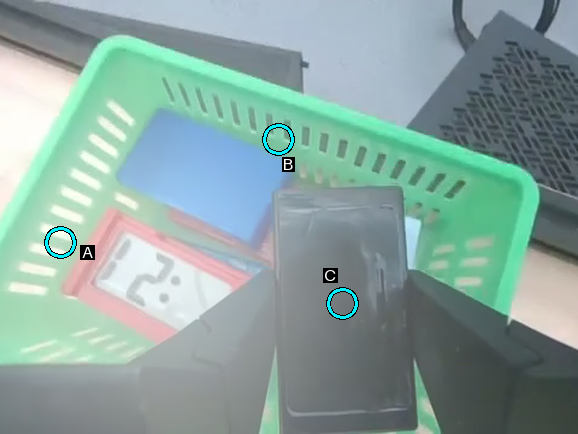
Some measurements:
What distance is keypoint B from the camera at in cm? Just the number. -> 14.8
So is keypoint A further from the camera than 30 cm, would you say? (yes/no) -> no
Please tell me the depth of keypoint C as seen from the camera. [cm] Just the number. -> 9.6
